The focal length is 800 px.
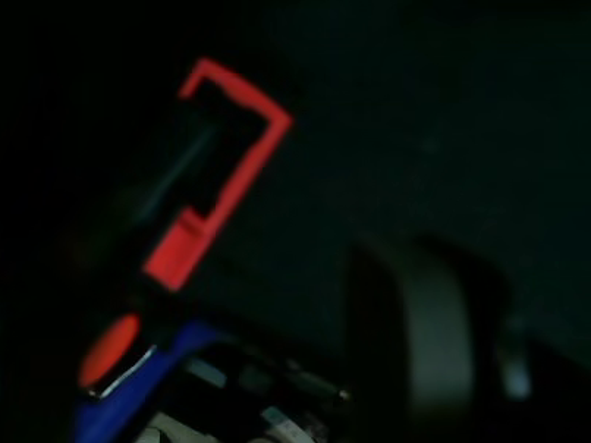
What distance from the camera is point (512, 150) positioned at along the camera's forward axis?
7.57 inches

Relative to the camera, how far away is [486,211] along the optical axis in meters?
0.193

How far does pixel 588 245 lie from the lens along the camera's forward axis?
0.187m

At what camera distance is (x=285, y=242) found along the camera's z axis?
204mm

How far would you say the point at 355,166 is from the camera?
7.91 inches

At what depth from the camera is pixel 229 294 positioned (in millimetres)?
207

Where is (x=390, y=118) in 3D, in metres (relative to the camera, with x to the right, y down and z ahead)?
(0.022, -0.024, 0.199)

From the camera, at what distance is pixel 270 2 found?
20.6cm

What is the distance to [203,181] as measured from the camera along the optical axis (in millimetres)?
195

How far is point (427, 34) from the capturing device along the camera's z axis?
7.81 inches

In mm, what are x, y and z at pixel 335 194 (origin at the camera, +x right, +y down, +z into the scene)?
(9, -6, 202)

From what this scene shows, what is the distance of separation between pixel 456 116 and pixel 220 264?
0.068 metres

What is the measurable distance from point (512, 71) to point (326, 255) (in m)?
0.060

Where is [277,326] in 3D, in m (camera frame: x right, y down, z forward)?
(-0.005, 0.027, 0.203)

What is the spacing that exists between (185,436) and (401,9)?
2.889 ft
